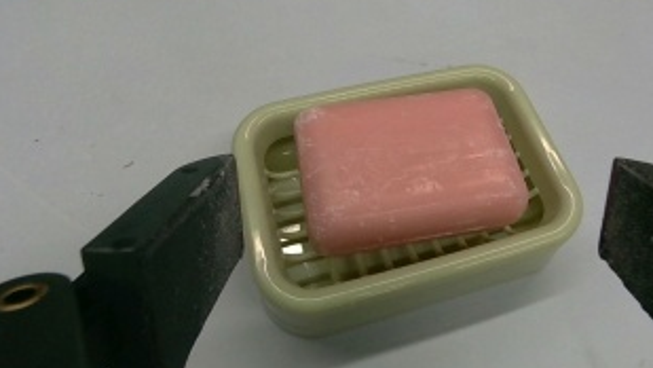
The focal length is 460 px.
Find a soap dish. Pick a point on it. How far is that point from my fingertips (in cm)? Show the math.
Where the fingertips would meet: pixel (415, 185), depth ≈ 11.4 cm
Soap dish: pixel (328, 295), depth ≈ 14.7 cm
Ahead = object depth - fingertip depth = 14.7 - 11.4 = 3.3 cm
Right of the fingertips ≈ -2.5 cm
Down from the fingertips ≈ 3.7 cm
Straight-line distance = sqrt(ahead^2 + right^2 + down^2) = sqrt(3.3^2 + (-2.5)^2 + 3.7^2) = 5.6 cm
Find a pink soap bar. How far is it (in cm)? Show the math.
Position in the image: (411, 174)
Opposite edges: (303, 184), (512, 151)
Size in the image = sqrt((512 - 303)^2 + (184 - 151)^2) = 212 px
Real size ≈ 7.4 cm
Depth = focal length * real size / size in the image = 460 * 7.4 / 212 = 16.1 cm
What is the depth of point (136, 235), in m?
0.07
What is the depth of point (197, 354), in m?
0.16
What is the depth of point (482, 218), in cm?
15.8
